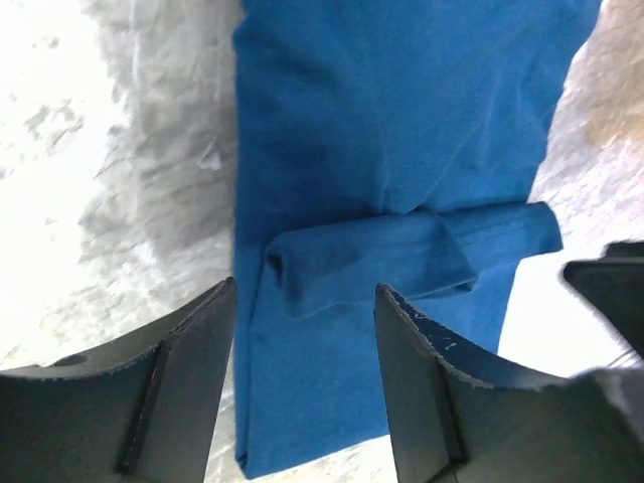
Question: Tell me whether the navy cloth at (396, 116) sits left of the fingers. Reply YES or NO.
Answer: NO

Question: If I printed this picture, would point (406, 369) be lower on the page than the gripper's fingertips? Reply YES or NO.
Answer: YES

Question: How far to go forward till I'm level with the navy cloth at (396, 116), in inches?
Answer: 2.9 in

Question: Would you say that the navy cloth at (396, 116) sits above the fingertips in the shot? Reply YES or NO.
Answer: YES

